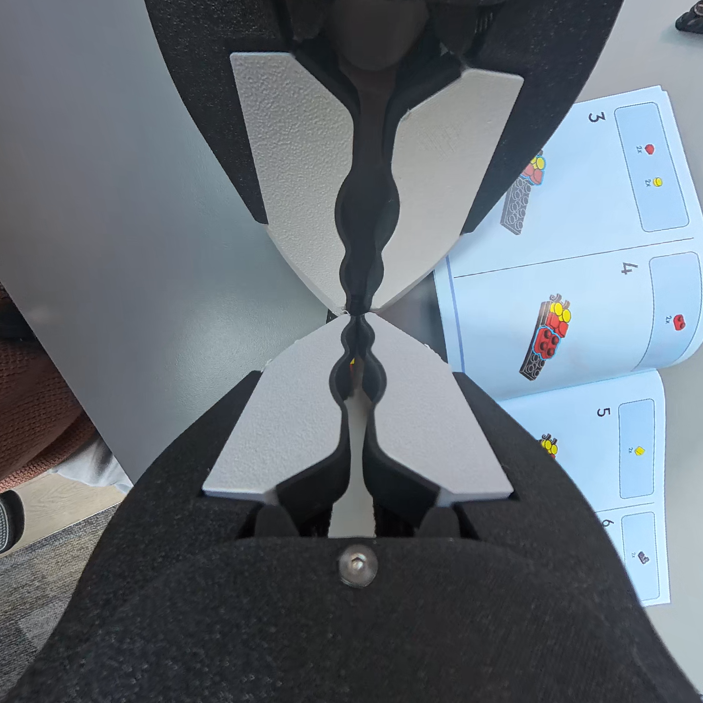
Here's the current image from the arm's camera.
1. Give me the depth of point (648, 145). Roughly is fine. Don't use digits.
Thirteen centimetres
2. what is distance of point (674, 442) to the camera
Roughly is fine. Don't use digits.
Sixteen centimetres
3. What distance separates point (69, 683) from the camera? Roughly is fine. Don't use digits.
Four centimetres
4. Point (700, 684) is less than 40 centimetres from camera, true? Return a boolean.
True
5. How far back from the lens is point (357, 287)? Roughly is fine. Don't use digits.
Fourteen centimetres
6. depth of point (562, 26)
Roughly is fine. Don't use digits.
Six centimetres
